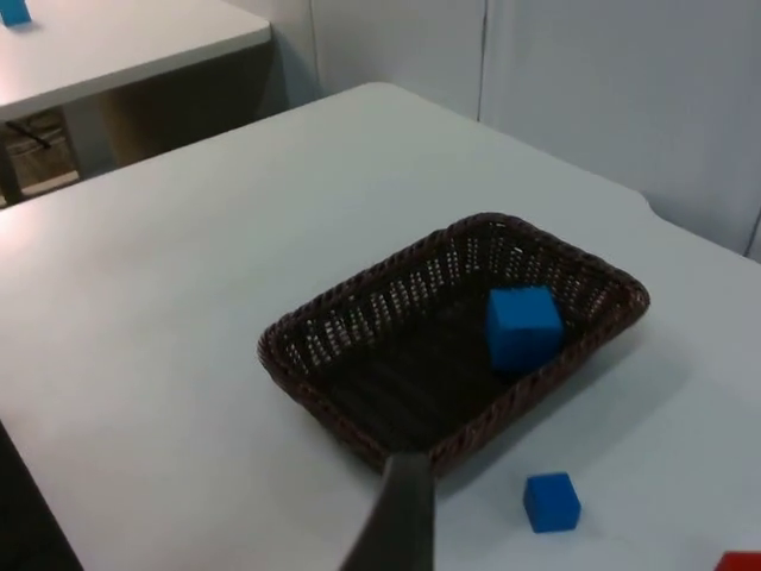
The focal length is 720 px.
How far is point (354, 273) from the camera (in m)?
0.738
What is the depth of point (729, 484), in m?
0.526
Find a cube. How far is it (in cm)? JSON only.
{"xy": [523, 327], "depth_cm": 56.0}
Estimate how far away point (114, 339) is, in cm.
67.5
